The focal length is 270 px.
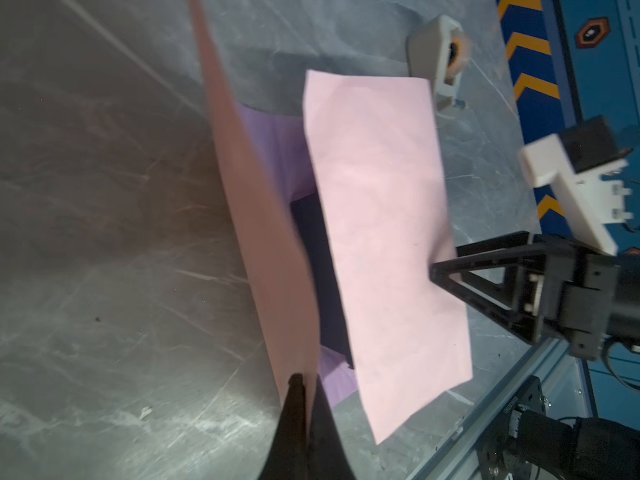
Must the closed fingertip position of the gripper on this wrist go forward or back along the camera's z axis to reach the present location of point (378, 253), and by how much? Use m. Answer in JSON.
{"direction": "forward", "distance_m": 0.110}

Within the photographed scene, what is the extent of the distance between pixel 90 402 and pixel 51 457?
0.100 feet

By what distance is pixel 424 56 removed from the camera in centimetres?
35.5

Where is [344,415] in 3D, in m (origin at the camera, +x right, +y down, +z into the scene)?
(0.023, 0.162, 0.271)

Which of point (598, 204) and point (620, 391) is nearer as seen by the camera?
point (598, 204)

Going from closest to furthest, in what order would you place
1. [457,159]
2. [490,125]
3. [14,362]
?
[14,362] < [457,159] < [490,125]

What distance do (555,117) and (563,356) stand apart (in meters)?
0.455

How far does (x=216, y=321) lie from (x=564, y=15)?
77.3cm

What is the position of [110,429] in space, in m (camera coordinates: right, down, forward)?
(-0.136, 0.115, 0.169)

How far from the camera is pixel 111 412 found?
17.0 cm

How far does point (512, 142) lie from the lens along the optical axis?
532mm

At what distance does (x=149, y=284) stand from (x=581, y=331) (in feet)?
0.955

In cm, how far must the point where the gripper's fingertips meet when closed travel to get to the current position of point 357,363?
10.1

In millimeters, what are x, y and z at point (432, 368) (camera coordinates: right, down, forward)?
(94, 101, 235)

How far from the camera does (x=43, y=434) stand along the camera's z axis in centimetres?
15.2

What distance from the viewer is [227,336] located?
0.213 m

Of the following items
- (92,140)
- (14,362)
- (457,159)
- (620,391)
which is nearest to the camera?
(14,362)

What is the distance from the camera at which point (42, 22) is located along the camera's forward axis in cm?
16.3

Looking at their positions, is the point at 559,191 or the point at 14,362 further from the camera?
the point at 559,191

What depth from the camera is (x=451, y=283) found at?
0.229 m

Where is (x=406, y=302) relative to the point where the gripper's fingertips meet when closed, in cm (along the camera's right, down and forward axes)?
(7.4, -0.3, 12.4)

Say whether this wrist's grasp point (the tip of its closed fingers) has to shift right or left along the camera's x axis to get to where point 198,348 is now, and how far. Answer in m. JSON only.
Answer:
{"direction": "left", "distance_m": 0.087}

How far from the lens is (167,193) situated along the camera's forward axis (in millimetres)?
196

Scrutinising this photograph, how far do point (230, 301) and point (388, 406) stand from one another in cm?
14.1

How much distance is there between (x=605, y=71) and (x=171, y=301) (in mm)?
761

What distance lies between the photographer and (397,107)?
8.85 inches
